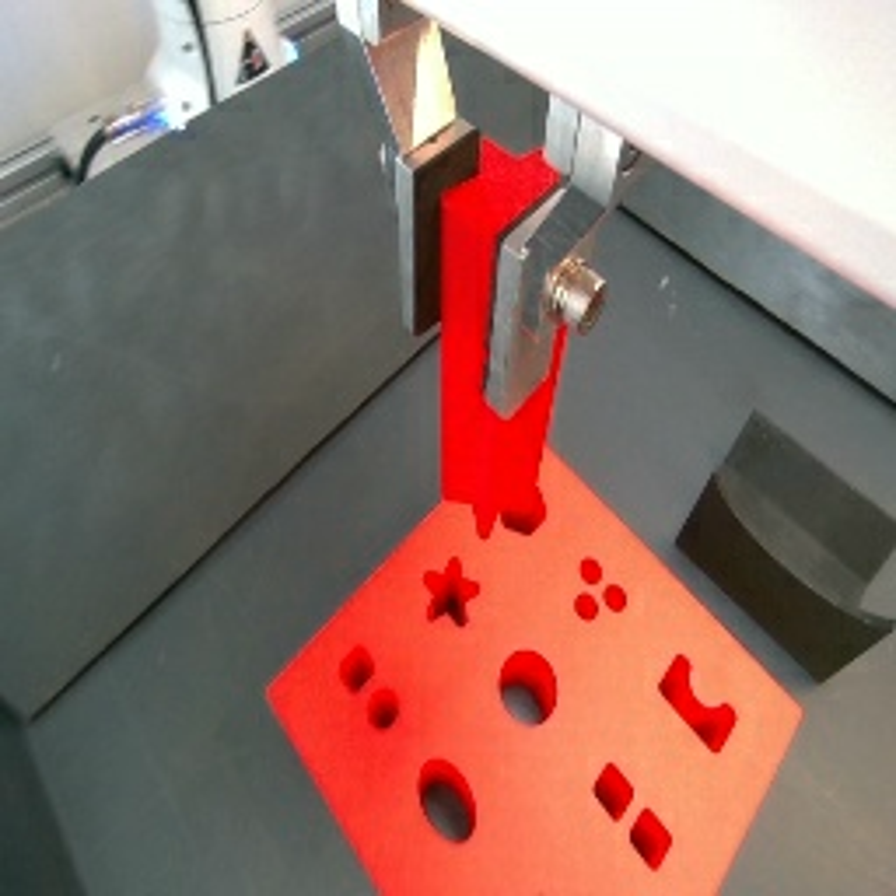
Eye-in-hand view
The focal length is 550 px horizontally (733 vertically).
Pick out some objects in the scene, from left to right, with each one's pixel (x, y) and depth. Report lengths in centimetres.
1. red board with holes: [551, 708]; 34.2 cm
2. black curved block: [778, 530]; 42.5 cm

